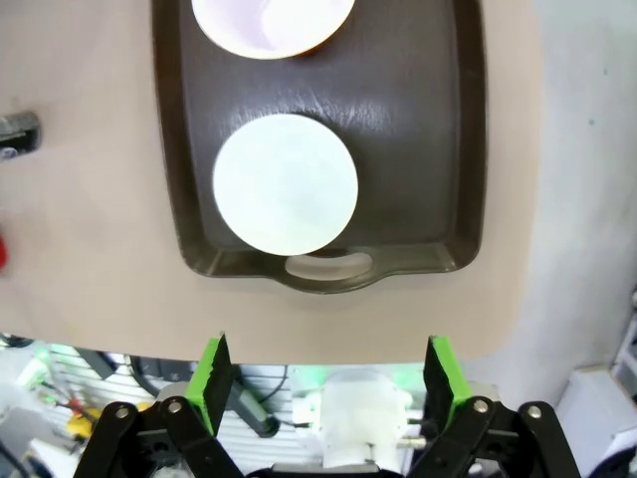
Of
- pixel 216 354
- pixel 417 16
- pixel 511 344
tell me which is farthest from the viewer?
pixel 511 344

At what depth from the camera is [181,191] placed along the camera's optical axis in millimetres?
320

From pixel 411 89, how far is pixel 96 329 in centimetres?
48.1

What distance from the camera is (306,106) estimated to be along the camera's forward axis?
0.301 metres

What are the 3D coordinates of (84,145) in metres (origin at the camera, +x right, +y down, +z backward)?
(-0.261, -0.111, -0.323)

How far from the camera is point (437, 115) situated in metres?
0.298

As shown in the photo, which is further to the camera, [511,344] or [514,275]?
[511,344]

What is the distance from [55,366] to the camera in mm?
657

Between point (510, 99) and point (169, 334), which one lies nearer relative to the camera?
point (510, 99)

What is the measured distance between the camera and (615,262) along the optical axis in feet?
4.203

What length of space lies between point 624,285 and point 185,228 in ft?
6.224

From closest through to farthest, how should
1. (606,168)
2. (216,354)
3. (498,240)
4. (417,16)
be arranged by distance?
(216,354), (417,16), (498,240), (606,168)

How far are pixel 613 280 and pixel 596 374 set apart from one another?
1.798ft

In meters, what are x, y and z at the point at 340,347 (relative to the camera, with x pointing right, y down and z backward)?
(0.019, 0.114, -0.401)

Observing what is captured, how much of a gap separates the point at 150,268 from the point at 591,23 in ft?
5.288

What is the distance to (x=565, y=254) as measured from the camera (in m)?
1.287

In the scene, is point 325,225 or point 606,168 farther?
point 606,168

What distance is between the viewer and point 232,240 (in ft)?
1.160

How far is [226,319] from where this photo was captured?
1.295 feet

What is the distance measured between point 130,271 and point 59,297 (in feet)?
0.495

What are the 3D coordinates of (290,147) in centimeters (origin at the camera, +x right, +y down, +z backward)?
(-2.5, -7.4, -26.2)

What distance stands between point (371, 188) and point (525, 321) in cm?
143.6

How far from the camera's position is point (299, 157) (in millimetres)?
265
